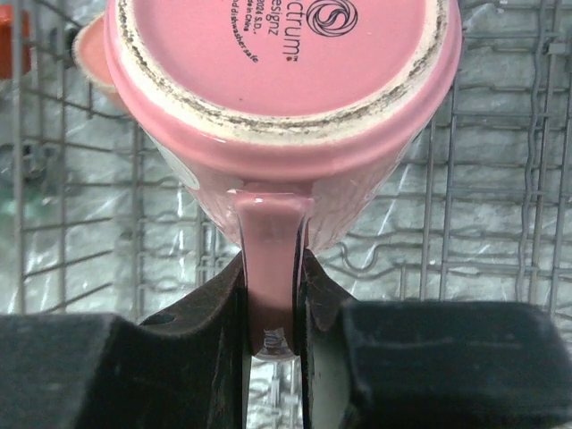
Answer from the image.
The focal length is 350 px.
[INFO] the spot at (111,162) camera depth (centimeters): 30.3
[INFO] the pink mug at (286,98) → the spot at (193,309) length (centimeters): 5.1
[INFO] further back: the spot at (547,64) or the pink mug at (286,98): spot at (547,64)
[INFO] farther from lens, the spot at (527,252) or the spot at (278,39): spot at (527,252)
[INFO] which farther the spot at (120,20) vs the spot at (76,50): spot at (76,50)
[INFO] the spot at (193,309) camera depth (centimeters): 7.9
[INFO] direct distance the spot at (527,252)–the spot at (278,39) (centimeters): 28.4
[INFO] measured distance the spot at (547,64) to the spot at (111,162) (centimeters): 36.1
